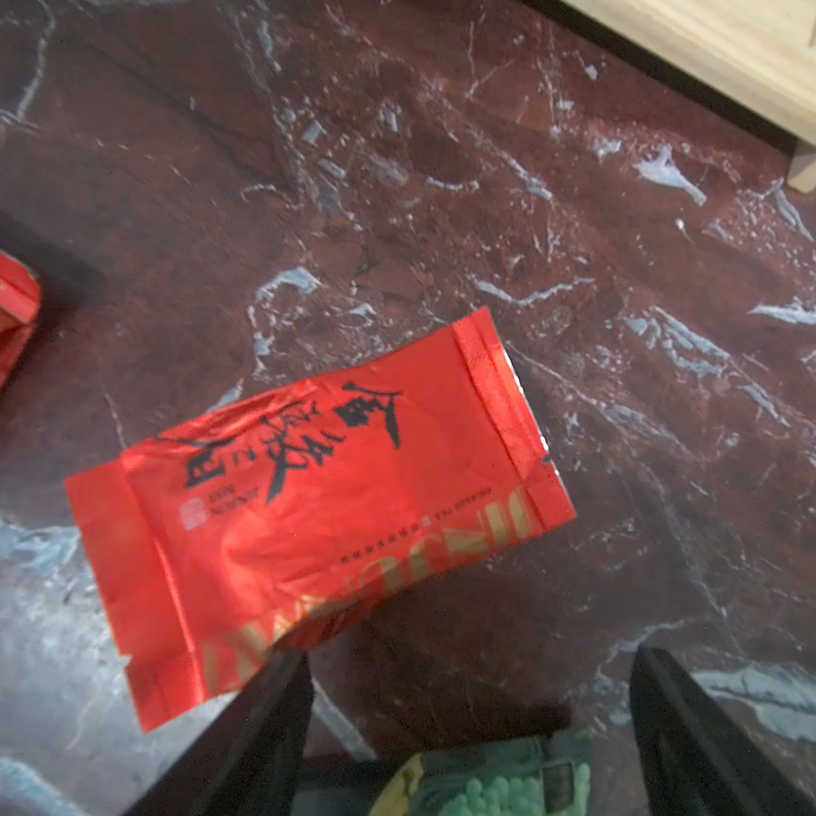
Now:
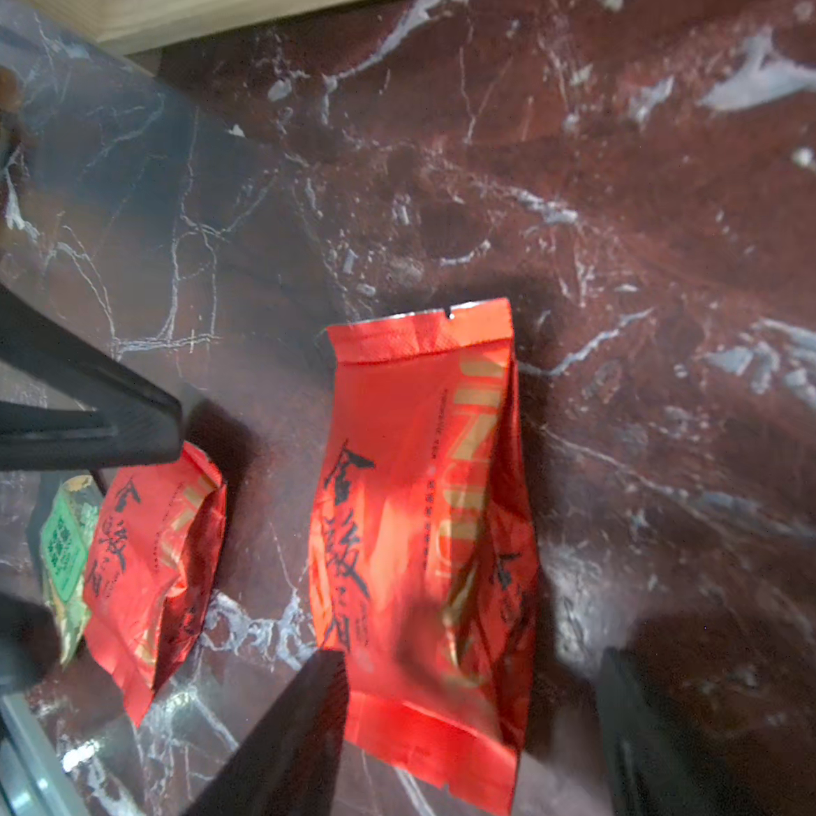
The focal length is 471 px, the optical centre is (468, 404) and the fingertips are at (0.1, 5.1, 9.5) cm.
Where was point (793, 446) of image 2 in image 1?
[663, 383]
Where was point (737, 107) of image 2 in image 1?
[652, 180]
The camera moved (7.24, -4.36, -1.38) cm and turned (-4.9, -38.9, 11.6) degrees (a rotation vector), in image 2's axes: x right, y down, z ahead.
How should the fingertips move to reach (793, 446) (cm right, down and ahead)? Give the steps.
Same point in image 1: (663, 383)
Lens distortion: small
Without the rotation = (663, 383) rotated by (4.9, 38.9, -11.6) degrees = (1311, 172)
Disparity in x = 1311 - 793 = 518 px
Pixels from centre = 1311 - 468 = 843 px
Depth = (focal length * move right - pixels from centre * move ahead) / disparity = (471 * 7.24 - 843 * (-1.38)) / 518 = (3410.04 - (-1163.34)) / 518 = 4573.38 / 518 = 8.8 cm
Right of the camera = (x - centre x) * depth / focal length = (793 - 468) * 8.8 / 471 = 6.1 cm
Down from the camera = (y - centre y) * depth / focal length = (446 - 404) * 8.8 / 471 = 0.8 cm
Offset = (right, down, depth) - fingertips = (6.1, 0.8, 8.8) - (0.1, 5.1, 9.5) = (6.0, -4.3, -0.7) cm
Would closing now pinch that exact spot? no
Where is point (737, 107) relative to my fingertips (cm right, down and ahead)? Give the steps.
Same point in image 1: (652, 180)
Lens distortion: small
Without the rotation = (652, 180) rotated by (4.9, 38.9, -11.6) degrees = (1197, -200)
Disparity in x = 1197 - 737 = 460 px
Pixels from centre = 1197 - 468 = 729 px
Depth = (focal length * move right - pixels from centre * move ahead) / disparity = (471 * 7.24 - 729 * (-1.38)) / 460 = (3410.04 - (-1006.02)) / 460 = 4416.06 / 460 = 9.6 cm
Right of the camera ≈ 5.5 cm
Down from the camera ≈ -5.7 cm
Offset = (right, down, depth) - fingertips = (5.5, -5.7, 9.6) - (0.1, 5.1, 9.5) = (5.4, -10.8, 0.1) cm
Would closing now pinch that exact spot? no
